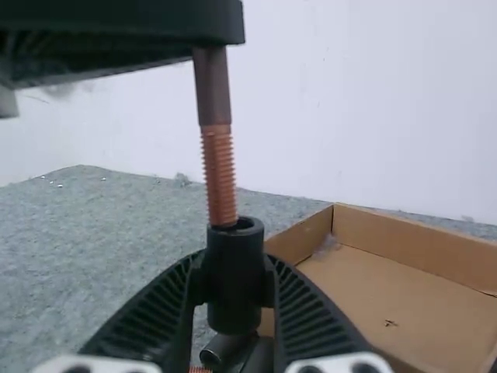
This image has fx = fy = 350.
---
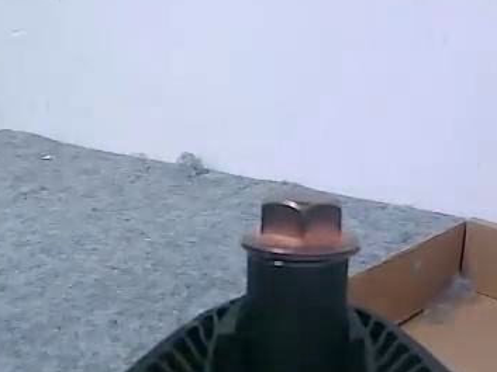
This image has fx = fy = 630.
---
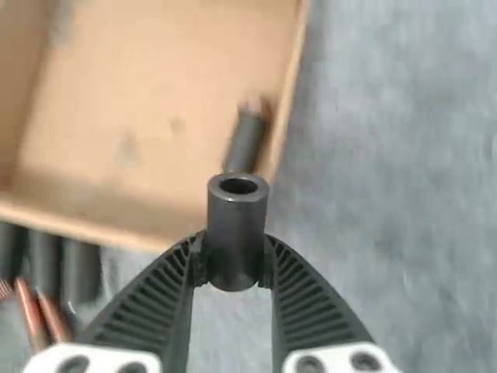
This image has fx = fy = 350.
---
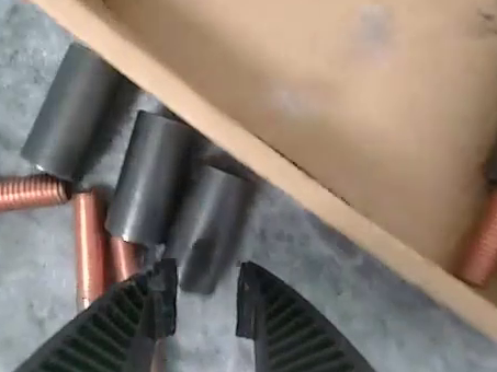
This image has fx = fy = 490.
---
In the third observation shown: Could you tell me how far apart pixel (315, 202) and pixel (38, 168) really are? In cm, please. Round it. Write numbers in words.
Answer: Seventeen centimetres
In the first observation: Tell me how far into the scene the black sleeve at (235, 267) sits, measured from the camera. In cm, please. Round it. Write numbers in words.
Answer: Eleven centimetres
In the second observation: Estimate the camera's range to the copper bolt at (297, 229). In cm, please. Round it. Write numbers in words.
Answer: Eleven centimetres
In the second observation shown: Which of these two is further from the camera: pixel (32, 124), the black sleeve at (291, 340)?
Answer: Pixel (32, 124)
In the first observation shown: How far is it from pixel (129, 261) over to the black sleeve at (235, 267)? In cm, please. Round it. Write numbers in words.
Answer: Twenty-seven centimetres
